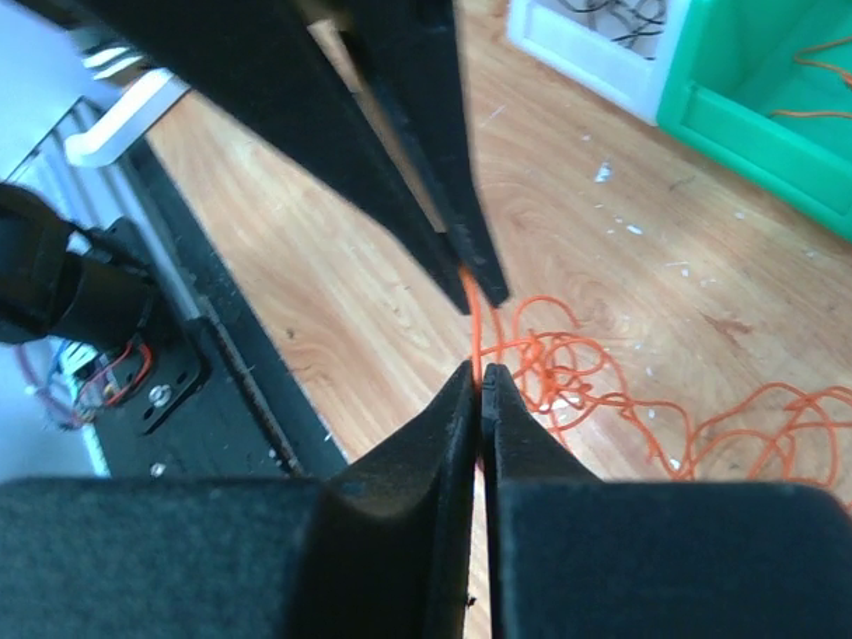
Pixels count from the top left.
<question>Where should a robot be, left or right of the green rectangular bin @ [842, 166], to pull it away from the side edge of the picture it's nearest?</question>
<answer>left</answer>
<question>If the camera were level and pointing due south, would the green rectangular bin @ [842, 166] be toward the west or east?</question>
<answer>west</answer>
